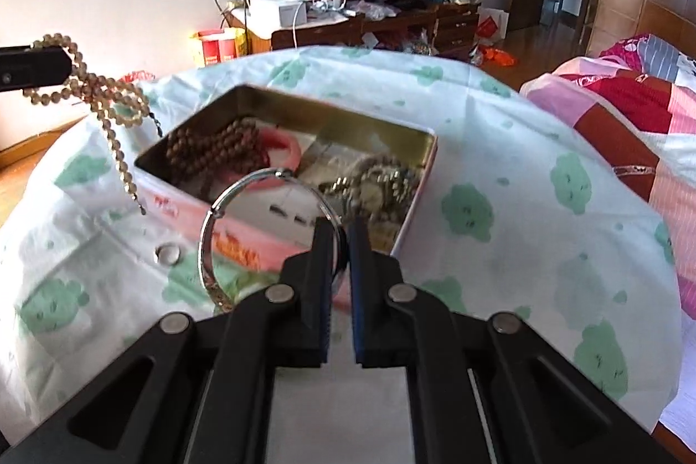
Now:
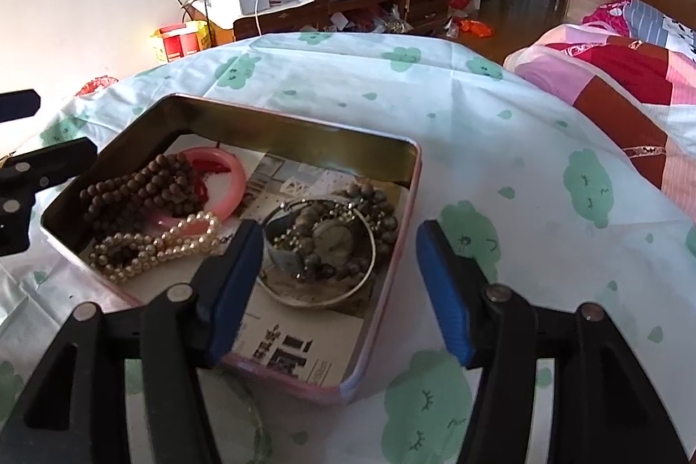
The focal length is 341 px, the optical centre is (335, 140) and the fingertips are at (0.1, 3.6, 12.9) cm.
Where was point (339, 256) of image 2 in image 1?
[372, 206]
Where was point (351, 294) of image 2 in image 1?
[380, 234]
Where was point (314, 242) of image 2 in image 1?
[357, 193]
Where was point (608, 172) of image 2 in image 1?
[588, 173]
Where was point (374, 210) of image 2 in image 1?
[400, 177]
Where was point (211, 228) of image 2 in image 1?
[277, 182]
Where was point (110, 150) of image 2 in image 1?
[193, 120]
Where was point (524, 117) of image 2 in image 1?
[523, 128]
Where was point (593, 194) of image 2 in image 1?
[574, 188]
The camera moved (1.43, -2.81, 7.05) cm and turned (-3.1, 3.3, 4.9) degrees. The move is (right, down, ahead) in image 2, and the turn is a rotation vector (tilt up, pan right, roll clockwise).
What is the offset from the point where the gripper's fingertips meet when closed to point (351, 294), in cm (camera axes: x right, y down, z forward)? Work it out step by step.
In image 1: (380, 234)
Lens distortion: too large to triangulate
Depth ≈ 15.4 cm
Right of the camera ≈ 0.8 cm
Down from the camera ≈ 7.5 cm
Offset = (right, down, depth) - fingertips = (0.8, 7.5, 15.4) - (0.1, 3.6, 12.9) = (0.7, 3.9, 2.5) cm
If I closed now, would that point be between the fingertips? no
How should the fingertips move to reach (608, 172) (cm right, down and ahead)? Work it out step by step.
In image 1: (588, 173)
Lens distortion: too large to triangulate
Depth ≈ 20.6 cm
Right of the camera ≈ 21.8 cm
Down from the camera ≈ 2.6 cm
Offset = (right, down, depth) - fingertips = (21.8, 2.6, 20.6) - (0.1, 3.6, 12.9) = (21.7, -1.0, 7.7) cm
If I closed now, would that point be between the fingertips? no
